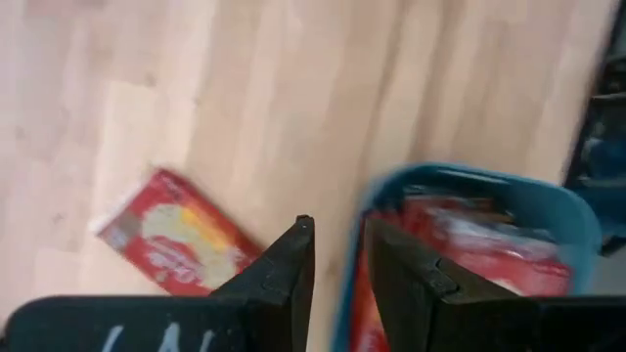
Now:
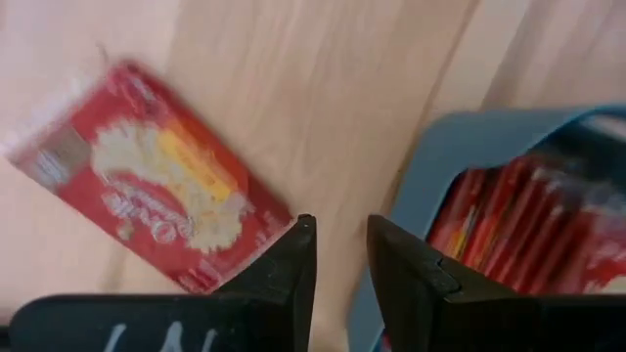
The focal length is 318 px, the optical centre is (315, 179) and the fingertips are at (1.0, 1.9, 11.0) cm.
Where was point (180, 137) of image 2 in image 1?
[194, 212]
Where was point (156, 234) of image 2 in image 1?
[180, 277]
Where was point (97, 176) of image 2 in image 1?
[144, 240]
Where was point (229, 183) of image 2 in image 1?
[225, 239]
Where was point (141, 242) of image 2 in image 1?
[170, 282]
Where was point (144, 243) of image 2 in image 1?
[172, 284]
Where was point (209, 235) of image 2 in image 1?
[214, 276]
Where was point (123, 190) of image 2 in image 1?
[160, 249]
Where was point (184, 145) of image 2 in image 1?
[197, 217]
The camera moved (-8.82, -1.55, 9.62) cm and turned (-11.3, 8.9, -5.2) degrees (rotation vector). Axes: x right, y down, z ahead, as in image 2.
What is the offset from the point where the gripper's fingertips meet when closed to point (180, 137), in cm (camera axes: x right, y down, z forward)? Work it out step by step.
Match in image 1: (194, 212)
Lens distortion: small
Corrected for the turn = (194, 212) rotated by (11.3, -8.9, 5.2) degrees = (133, 135)
Shift in x = 133 - 180 = -47 px
Pixels from centre = 133 - 315 = -182 px
Depth = (focal length * move right - pixels from centre * move ahead) / shift = (318 * (-8.82) - (-182) * 9.62) / (-47) = (-2804.76 - (-1750.84)) / (-47) = -1053.92 / (-47) = 22.4 cm
Right of the camera = (x - centre x) * depth / focal length = (180 - 315) * 22.4 / 318 = -9.5 cm
Down from the camera = (y - centre y) * depth / focal length = (137 - 179) * 22.4 / 318 = -3.0 cm
From the fingertips = (right, down, depth) - fingertips = (-9.5, -3.0, 22.4) - (1.0, 1.9, 11.0) = (-10.5, -4.9, 11.4) cm
Between the fingers? no
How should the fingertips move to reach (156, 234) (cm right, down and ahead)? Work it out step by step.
Match in image 1: (180, 277)
Lens distortion: small
Corrected for the turn = (180, 277) rotated by (11.3, -8.9, 5.2) degrees = (118, 201)
Shift in x = 118 - 156 = -38 px
Pixels from centre = 118 - 315 = -197 px
Depth = (focal length * move right - pixels from centre * move ahead) / shift = (318 * (-8.82) - (-197) * 9.62) / (-38) = (-2804.76 - (-1895.14)) / (-38) = -909.62 / (-38) = 23.9 cm
Right of the camera ~ -12.1 cm
Down from the camera ~ 4.1 cm
From the fingertips = (right, down, depth) - fingertips = (-12.1, 4.1, 23.9) - (1.0, 1.9, 11.0) = (-13.1, 2.2, 12.9) cm
Between the fingers? no
